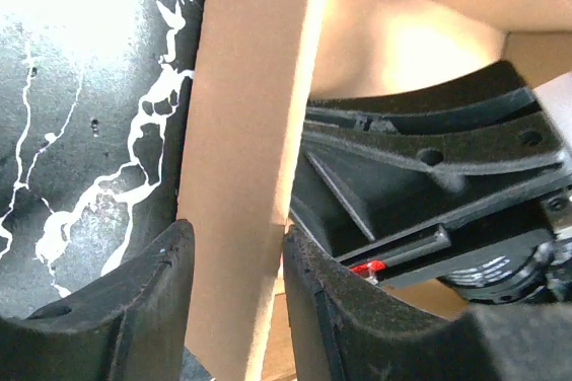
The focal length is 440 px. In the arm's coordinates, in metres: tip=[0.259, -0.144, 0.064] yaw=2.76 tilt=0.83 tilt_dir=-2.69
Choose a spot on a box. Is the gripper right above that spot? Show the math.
Box: pixel (353, 12)
Going straight down, the gripper lands at: (217, 216)
Gap right in the image ≈ 0.107 m
Gap up in the image ≈ 0.074 m
Image right, in the arm's axes = (cos(yaw), sin(yaw)) = (cos(2.76), sin(2.76)) = (-0.928, 0.372)
Image up, in the arm's axes = (-sin(yaw), cos(yaw)) = (-0.372, -0.928)
Move = gap right * image right + gap up * image up = 0.107 * (-0.928, 0.372) + 0.074 * (-0.372, -0.928) = (-0.127, -0.029) m
Goal = tip + move = (0.259, -0.144) + (-0.127, -0.029) = (0.132, -0.173) m
Distance to move = sqrt((-0.127)^2 + (-0.029)^2) = 0.130 m
Lined up (within 0.02 m)? 0.130 >= 0.02, so no
